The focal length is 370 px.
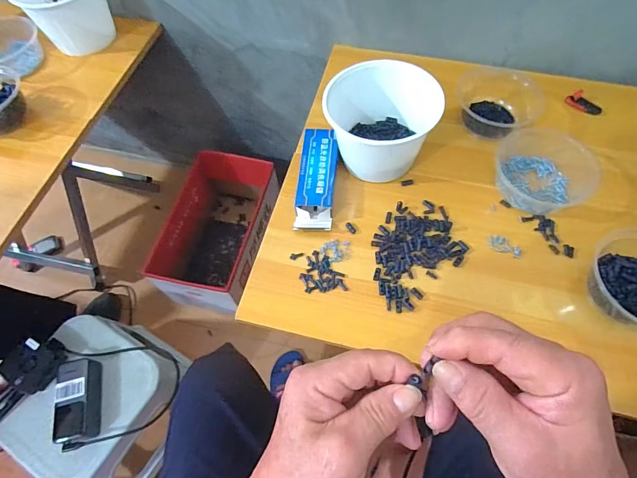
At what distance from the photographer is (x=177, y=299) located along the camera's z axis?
0.945 meters

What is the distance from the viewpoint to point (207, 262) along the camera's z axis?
1.127 m

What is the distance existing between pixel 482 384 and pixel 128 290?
109.7 cm

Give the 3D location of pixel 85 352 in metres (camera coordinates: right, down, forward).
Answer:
(-0.455, 0.222, 0.734)

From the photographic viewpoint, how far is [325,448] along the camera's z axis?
0.206m

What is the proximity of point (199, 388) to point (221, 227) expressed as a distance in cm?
71.2

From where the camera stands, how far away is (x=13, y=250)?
3.531 feet

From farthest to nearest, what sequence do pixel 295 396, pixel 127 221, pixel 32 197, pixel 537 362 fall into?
pixel 127 221 > pixel 32 197 > pixel 295 396 > pixel 537 362

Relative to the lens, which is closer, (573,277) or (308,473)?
(308,473)

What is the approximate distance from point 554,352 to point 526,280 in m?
0.355

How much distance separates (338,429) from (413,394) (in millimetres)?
51

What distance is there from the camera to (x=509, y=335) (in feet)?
0.662

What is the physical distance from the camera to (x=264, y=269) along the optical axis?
538mm

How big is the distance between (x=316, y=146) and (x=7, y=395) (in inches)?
27.96

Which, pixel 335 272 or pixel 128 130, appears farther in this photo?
pixel 128 130

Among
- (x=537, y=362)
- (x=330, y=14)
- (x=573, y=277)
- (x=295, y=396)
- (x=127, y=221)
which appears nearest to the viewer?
(x=537, y=362)

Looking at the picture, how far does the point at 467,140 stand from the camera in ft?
2.060

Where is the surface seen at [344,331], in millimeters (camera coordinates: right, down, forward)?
(35, 121, 490)

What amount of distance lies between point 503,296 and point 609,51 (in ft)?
1.600

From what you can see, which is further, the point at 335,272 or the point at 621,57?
the point at 621,57

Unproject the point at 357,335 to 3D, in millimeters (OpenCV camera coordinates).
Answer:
(51, 126, 486)

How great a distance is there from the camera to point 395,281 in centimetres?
51.9

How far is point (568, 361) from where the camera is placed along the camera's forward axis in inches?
7.57
